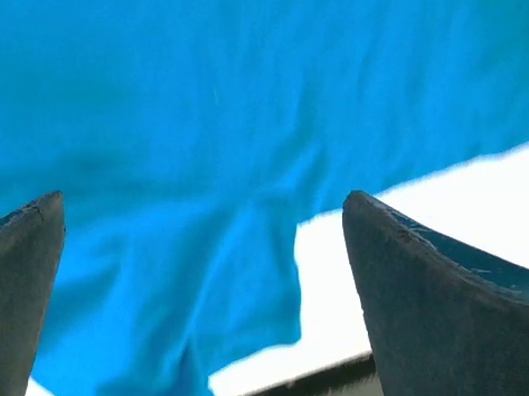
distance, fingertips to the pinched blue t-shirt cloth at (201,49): 5 inches.
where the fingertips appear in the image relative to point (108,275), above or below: Above.
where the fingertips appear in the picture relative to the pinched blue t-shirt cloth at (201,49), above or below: Below.
